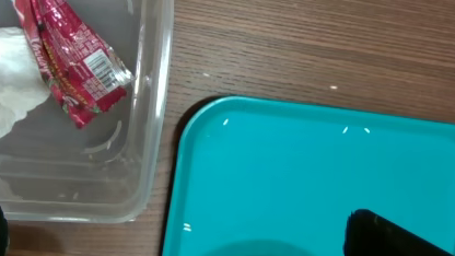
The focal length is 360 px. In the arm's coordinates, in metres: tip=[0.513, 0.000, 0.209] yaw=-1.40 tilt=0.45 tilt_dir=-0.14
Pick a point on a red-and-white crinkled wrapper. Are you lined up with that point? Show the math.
Red-and-white crinkled wrapper: pixel (86, 76)
Going straight down, the gripper lands at: (147, 151)
Gap right in the image ≈ -0.043 m
Gap up in the image ≈ 0.045 m
Image right, in the arm's axes = (cos(yaw), sin(yaw)) = (cos(-1.40), sin(-1.40)) = (0.170, -0.985)
Image up, in the arm's axes = (-sin(yaw), cos(yaw)) = (0.985, 0.170)
Move = gap right · image right + gap up · image up = -0.043 · (0.170, -0.985) + 0.045 · (0.985, 0.170) = (0.037, 0.050) m
Target = tip + move = (0.513, 0.000) + (0.037, 0.050) = (0.550, 0.050) m
Distance to move = √(0.037² + 0.050²) = 0.062 m
Lined up (within 0.02 m)? 0.062 ≥ 0.02, so no
